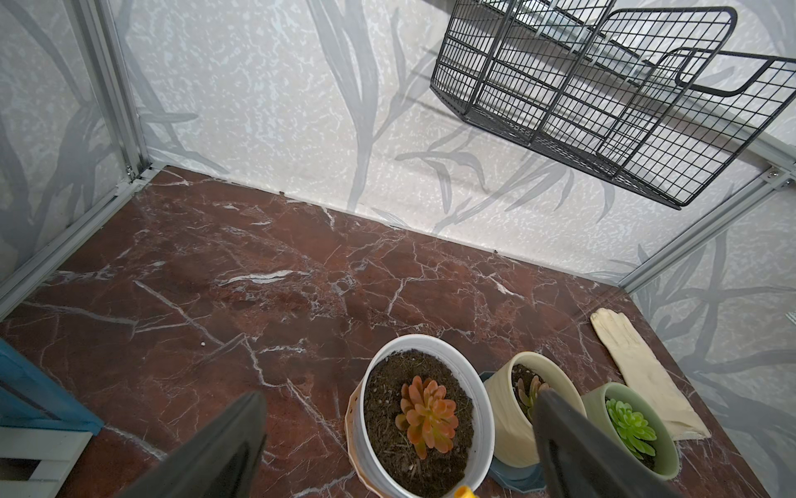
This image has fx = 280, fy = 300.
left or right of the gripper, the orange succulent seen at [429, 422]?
Right
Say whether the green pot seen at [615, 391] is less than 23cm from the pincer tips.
Nope
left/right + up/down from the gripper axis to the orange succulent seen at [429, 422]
3.0cm right, then 15.7cm down
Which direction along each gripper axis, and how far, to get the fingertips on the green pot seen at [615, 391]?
30.3cm right, then 25.3cm down, then 19.8cm forward
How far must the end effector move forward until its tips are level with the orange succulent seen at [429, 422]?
Roughly 9.5cm
